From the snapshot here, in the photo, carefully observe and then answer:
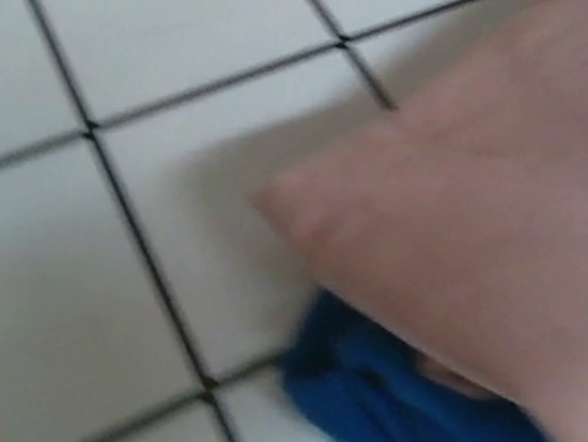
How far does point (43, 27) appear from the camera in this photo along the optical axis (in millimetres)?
267

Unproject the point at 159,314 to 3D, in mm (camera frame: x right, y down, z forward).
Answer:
(-40, 28, 216)

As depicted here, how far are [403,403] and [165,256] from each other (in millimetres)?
87

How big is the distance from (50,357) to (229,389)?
0.052 meters

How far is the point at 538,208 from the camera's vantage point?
0.191m

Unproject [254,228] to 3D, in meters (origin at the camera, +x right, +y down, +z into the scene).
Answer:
(-0.012, 0.002, 0.230)

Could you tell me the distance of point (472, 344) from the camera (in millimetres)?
173

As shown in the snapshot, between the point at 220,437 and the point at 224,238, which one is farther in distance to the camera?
the point at 224,238

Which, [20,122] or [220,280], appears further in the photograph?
[20,122]

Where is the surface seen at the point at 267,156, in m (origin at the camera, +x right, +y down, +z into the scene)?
(-0.009, -0.022, 0.244)

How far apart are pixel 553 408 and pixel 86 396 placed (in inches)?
4.93

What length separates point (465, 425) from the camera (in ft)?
0.577

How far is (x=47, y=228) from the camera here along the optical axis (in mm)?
228

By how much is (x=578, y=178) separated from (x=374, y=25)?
0.373 feet

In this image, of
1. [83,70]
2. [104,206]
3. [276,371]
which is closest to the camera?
[276,371]

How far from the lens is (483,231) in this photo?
189 millimetres

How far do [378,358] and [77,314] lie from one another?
91 mm

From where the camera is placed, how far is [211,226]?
23.0 cm

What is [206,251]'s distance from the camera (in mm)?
226

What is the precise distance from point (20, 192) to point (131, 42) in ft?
0.234

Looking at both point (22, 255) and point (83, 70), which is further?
point (83, 70)

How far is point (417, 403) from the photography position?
180mm

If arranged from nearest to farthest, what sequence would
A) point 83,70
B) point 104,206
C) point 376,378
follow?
point 376,378 < point 104,206 < point 83,70
